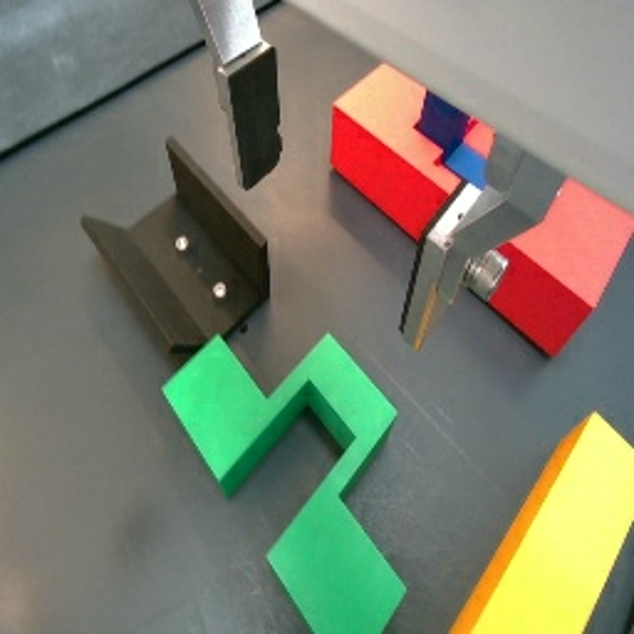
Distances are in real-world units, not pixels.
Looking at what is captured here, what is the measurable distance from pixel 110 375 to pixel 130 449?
0.048 m

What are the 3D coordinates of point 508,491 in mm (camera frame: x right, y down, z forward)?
(130, 86, 251)

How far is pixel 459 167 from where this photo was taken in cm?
31.7

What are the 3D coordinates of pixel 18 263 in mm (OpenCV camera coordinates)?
(-242, -33, 318)

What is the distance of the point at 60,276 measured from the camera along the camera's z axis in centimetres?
31.4

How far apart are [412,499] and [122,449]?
191 mm

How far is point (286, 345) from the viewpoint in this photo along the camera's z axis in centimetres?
29.2

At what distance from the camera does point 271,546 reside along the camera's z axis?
0.233 meters

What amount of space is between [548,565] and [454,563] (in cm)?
5.1

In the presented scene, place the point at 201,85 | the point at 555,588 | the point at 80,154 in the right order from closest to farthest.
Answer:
the point at 555,588 < the point at 80,154 < the point at 201,85

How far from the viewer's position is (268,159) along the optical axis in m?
0.180

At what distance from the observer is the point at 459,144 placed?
32.8 cm

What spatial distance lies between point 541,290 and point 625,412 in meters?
0.093

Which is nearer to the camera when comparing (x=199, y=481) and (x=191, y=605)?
(x=191, y=605)

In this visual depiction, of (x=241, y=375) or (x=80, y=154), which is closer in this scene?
(x=241, y=375)

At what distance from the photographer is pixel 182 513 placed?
23.9 centimetres

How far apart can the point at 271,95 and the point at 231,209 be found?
123 mm

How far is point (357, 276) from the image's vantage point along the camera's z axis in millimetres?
323

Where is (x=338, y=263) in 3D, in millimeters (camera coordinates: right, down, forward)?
(24, -34, 328)

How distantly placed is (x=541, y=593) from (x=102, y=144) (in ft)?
1.453

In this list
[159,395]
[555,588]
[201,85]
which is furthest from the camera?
[201,85]

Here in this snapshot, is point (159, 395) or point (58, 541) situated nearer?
point (58, 541)

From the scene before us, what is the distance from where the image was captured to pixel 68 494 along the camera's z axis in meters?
0.242
